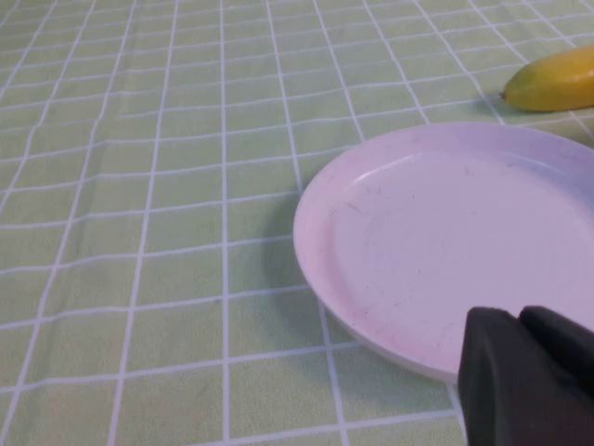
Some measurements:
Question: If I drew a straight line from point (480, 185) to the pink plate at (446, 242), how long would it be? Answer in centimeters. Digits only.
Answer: 5.4

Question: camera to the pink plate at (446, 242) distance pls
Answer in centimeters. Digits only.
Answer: 30.7

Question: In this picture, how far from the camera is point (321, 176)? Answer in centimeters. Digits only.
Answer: 33.5

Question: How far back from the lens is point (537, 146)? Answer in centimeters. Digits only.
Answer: 34.2

